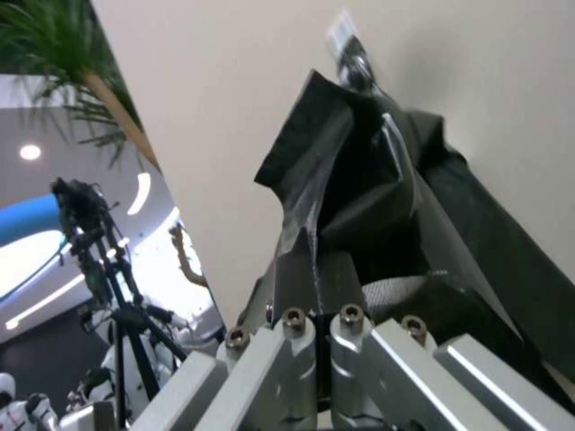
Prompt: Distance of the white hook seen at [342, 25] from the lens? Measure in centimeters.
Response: 46.2 cm

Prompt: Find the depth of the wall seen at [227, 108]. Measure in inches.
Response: 25.2 in

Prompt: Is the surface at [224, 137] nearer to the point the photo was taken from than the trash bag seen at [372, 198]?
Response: no

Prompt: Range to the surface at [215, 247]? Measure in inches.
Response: 29.9 in

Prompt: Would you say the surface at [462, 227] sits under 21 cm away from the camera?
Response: no

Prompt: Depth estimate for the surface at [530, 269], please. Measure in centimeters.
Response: 36.9 cm

